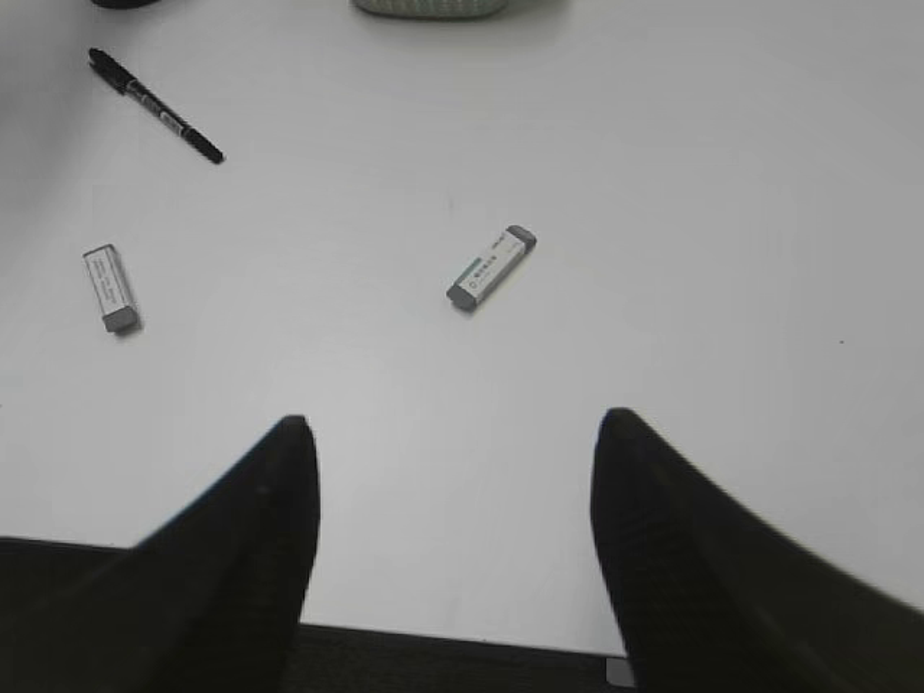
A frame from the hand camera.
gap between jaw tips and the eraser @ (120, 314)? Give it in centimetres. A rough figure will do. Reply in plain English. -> It measures 32 cm.
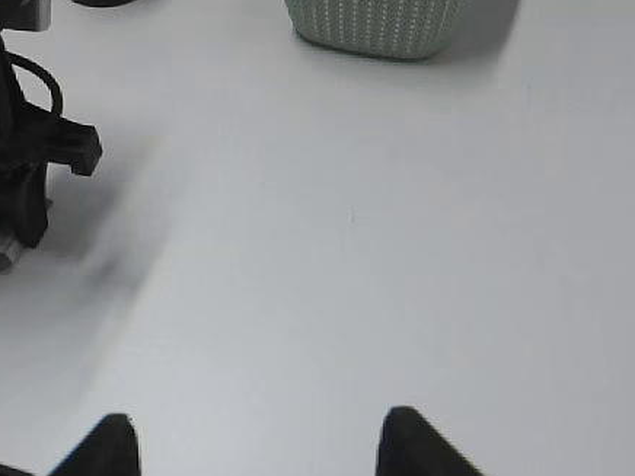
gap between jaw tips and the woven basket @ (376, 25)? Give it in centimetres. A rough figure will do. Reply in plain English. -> It measures 45 cm.
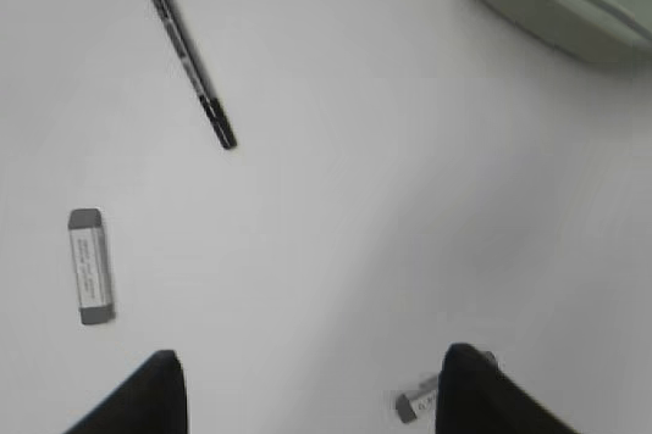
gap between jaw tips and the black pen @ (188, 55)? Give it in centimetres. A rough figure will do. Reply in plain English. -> It measures 25 cm.
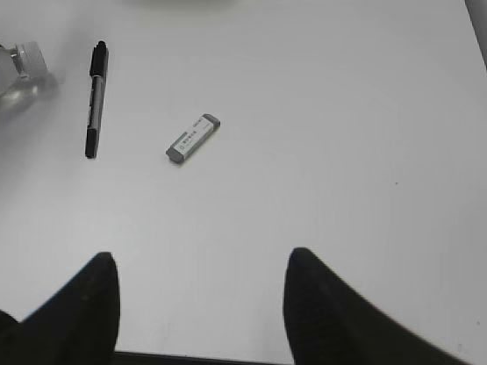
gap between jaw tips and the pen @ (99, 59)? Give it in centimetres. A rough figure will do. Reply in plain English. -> It measures 37 cm.
